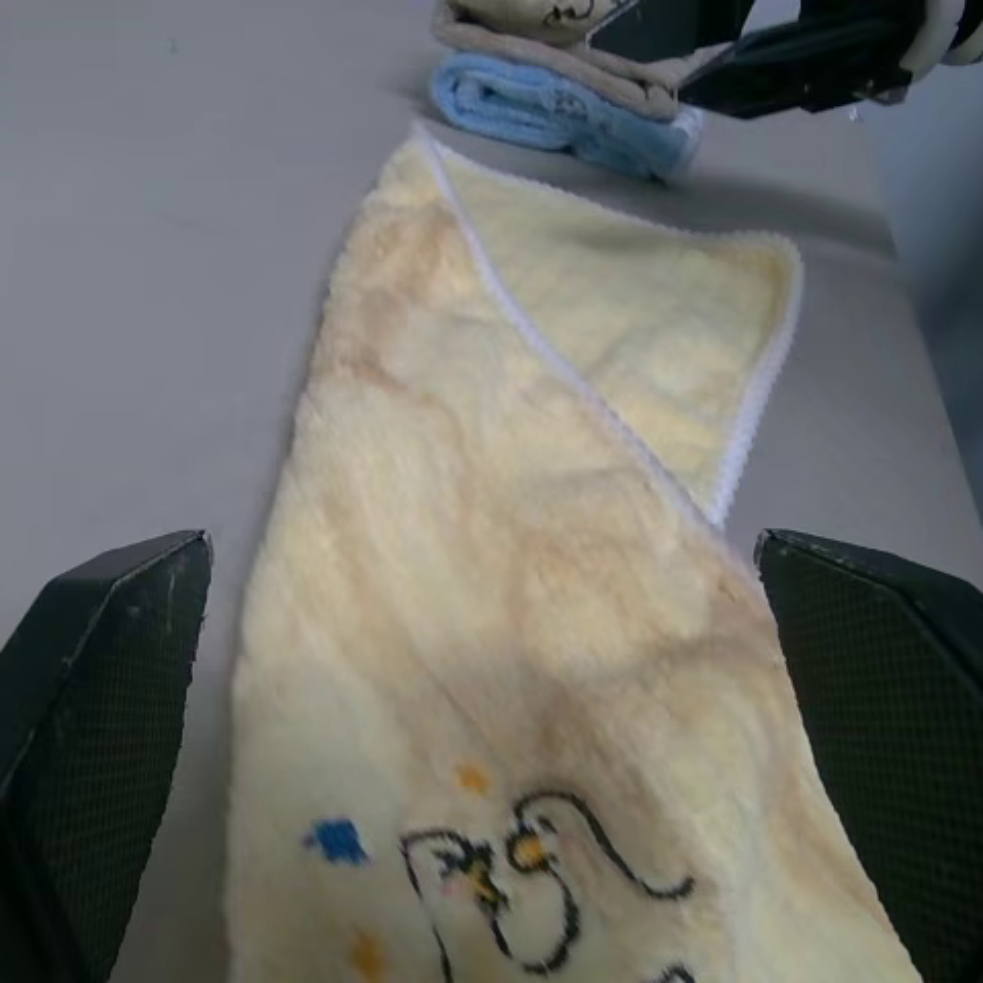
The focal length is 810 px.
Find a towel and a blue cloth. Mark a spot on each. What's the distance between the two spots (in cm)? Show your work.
Towel: at (523, 758), depth ~ 15.1 cm
Blue cloth: at (492, 97), depth ~ 47.5 cm
Offset in the image plane ~ 28.9 cm
Depth offset = 47.5 - 15.1 = 32.4 cm
Total distance = sqrt(offset in the image plane**2 + depth offset**2) = sqrt(28.9**2 + 32.4**2) = 43.4 cm
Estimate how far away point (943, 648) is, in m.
0.07
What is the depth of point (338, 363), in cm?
24.3
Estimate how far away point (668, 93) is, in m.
0.45
